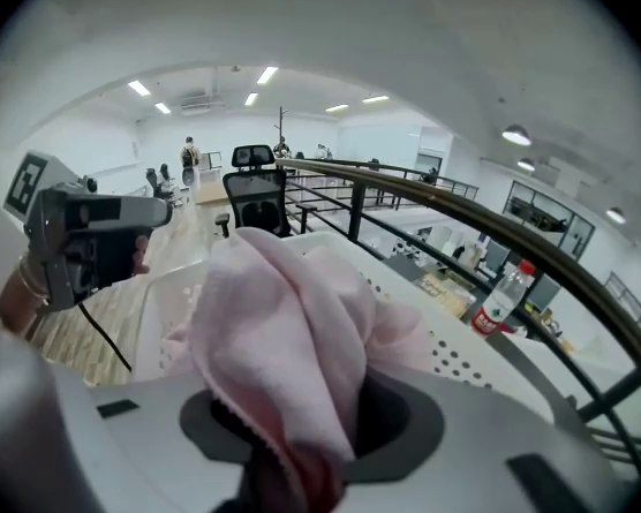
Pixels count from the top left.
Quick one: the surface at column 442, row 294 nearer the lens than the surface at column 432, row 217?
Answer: Yes
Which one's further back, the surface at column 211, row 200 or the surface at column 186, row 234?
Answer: The surface at column 186, row 234
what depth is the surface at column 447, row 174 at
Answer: 4.15m
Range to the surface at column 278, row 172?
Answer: 1.40m
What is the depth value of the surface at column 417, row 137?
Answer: 4.19m
